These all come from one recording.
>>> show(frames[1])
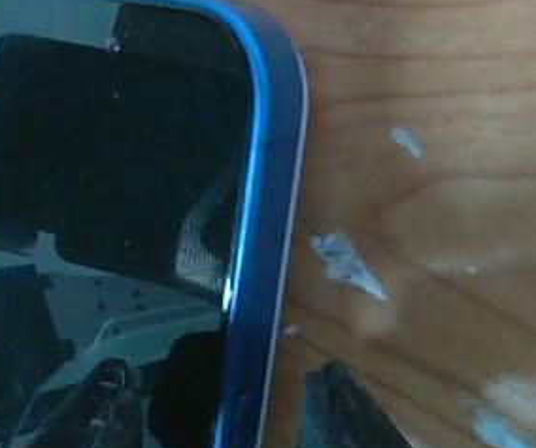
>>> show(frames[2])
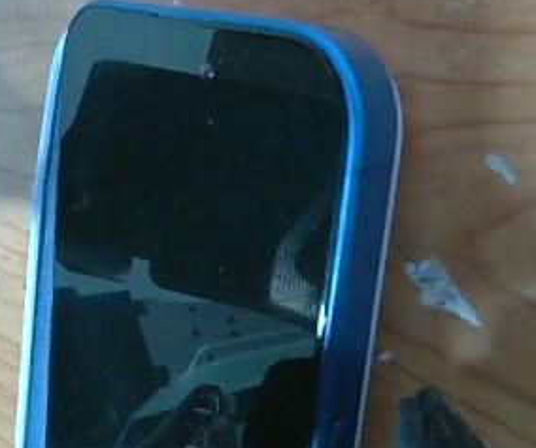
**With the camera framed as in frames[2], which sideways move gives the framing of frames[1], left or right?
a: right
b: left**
a

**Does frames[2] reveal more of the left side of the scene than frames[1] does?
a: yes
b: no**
a

